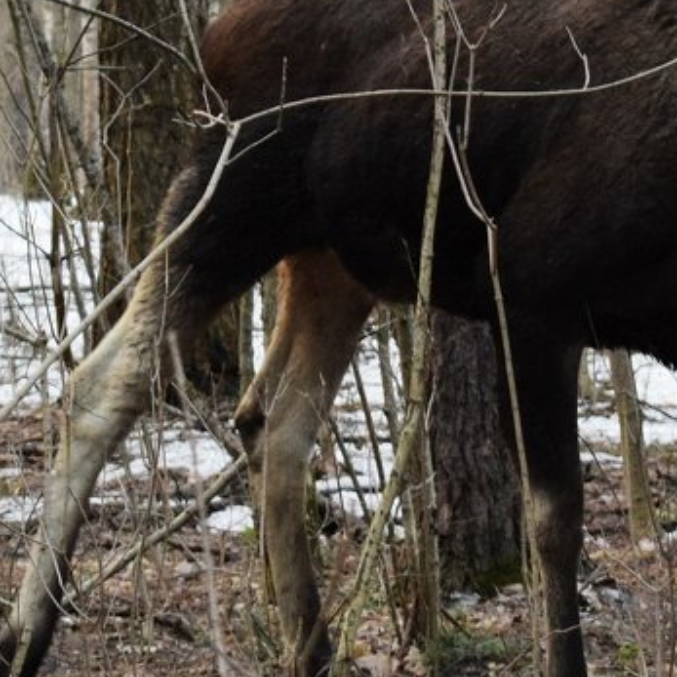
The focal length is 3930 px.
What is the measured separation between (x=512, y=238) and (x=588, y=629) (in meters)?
3.10

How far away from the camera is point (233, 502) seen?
20151mm

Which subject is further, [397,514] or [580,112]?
[397,514]

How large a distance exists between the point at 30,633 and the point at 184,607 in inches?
128

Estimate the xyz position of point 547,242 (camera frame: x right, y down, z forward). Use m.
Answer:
(0.64, -0.29, 12.09)

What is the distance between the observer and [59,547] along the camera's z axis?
12.0 m

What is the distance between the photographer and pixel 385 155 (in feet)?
41.4

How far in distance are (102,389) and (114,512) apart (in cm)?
571

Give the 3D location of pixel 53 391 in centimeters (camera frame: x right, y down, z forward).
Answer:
(-131, 24, 1817)

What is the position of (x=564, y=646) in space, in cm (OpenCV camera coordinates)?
(69, 94, 1195)

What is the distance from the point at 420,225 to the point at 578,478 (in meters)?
0.97

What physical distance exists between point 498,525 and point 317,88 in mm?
3212

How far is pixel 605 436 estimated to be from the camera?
73.3ft

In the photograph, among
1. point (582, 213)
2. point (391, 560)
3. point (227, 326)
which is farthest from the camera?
point (227, 326)

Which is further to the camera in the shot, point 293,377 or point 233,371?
point 233,371

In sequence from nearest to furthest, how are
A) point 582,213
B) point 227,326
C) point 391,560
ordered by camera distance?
point 582,213, point 391,560, point 227,326

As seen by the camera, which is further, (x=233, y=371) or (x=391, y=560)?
(x=233, y=371)

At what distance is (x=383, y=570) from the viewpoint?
1440cm

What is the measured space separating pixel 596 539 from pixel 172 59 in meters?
3.31

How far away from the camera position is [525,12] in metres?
12.7

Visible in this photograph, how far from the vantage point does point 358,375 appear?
14.2 m

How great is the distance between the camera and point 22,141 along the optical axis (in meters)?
12.6

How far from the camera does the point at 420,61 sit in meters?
12.6
